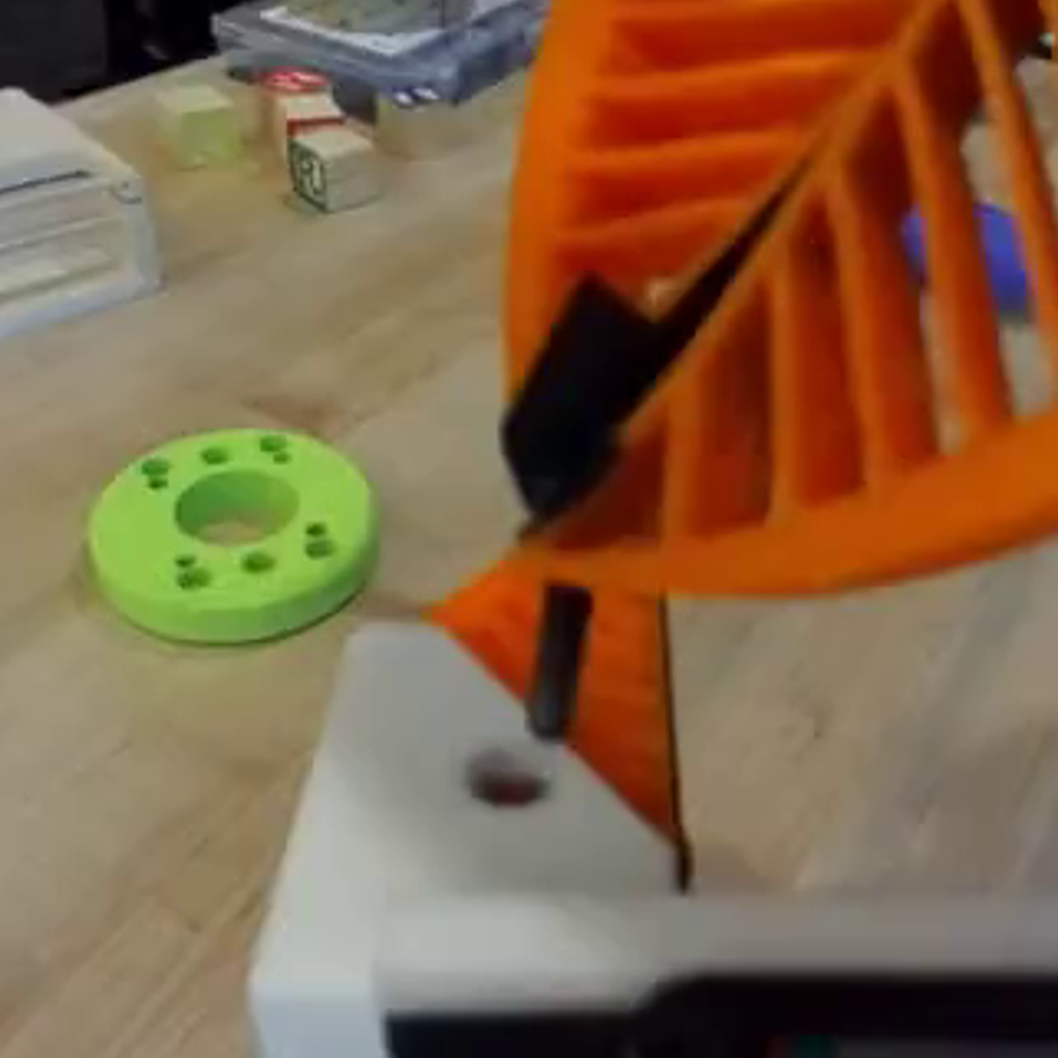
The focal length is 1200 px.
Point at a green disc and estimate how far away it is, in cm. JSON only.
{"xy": [232, 519], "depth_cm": 40.5}
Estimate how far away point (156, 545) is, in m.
0.370
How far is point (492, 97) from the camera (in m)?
0.728
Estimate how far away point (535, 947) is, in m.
0.088
